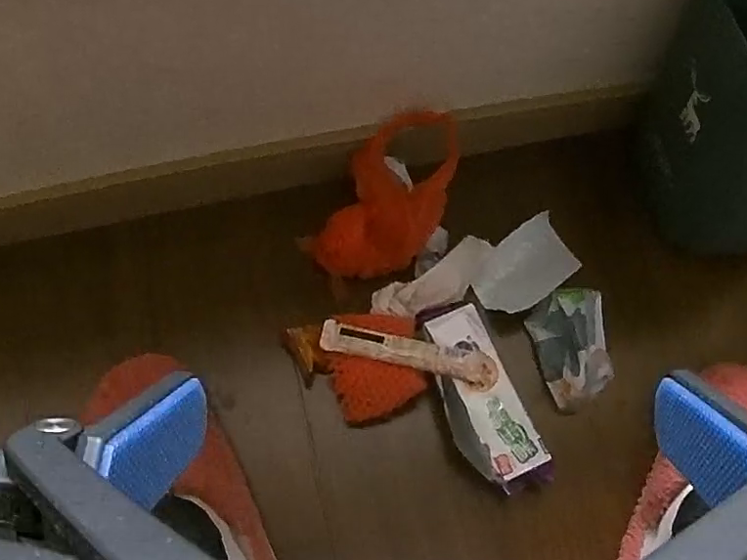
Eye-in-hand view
If columns are counted from the image's right edge, is the small crumpled green wrapper at (572, 346)'s column number minus the thin tan stick wrapper at (401, 341)'s positive or negative? Negative
If a plate must go to the right of both the thin tan stick wrapper at (401, 341) and the small crumpled green wrapper at (572, 346) in the image, which one must it go beside, the small crumpled green wrapper at (572, 346) or the thin tan stick wrapper at (401, 341)? The small crumpled green wrapper
